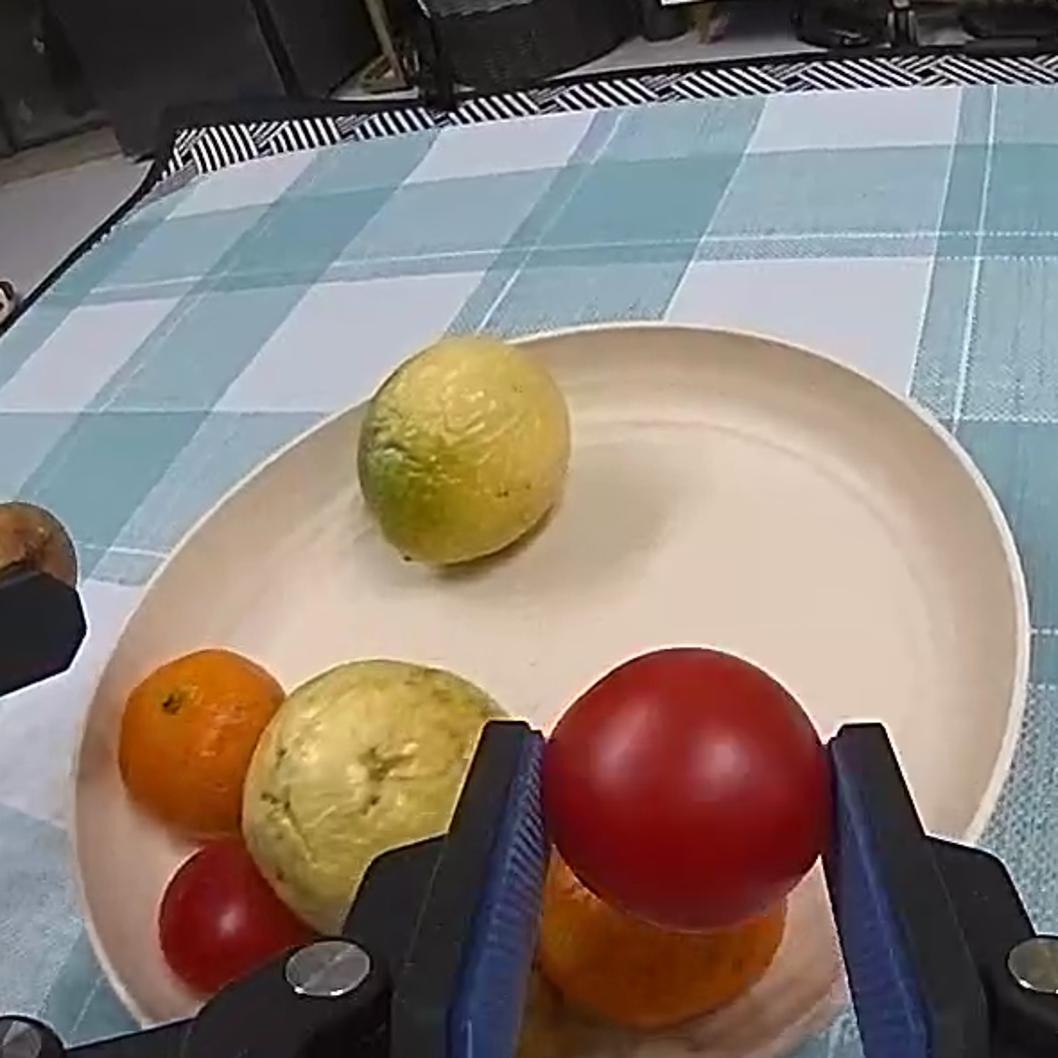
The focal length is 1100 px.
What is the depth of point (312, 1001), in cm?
7.2
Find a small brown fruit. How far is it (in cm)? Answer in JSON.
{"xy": [11, 544], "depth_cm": 17.4}
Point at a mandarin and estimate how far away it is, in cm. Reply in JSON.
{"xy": [198, 739], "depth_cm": 20.2}
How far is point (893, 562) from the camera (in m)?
0.230
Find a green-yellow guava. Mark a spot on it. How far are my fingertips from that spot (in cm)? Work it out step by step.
Where the fingertips would meet: pixel (691, 793), depth: about 12.9 cm
Green-yellow guava: pixel (463, 452), depth: about 23.9 cm
Forward = object depth - fingertip depth = 23.9 - 12.9 = 11.0 cm
Right of the fingertips: about -4.9 cm
Down from the fingertips: about -4.5 cm
Straight-line distance = sqrt(forward^2 + right^2 + down^2) = sqrt(11.0^2 + (-4.9)^2 + (-4.5)^2) = 12.9 cm
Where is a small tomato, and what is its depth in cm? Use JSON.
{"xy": [226, 920], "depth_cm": 17.5}
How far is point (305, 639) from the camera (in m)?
0.264
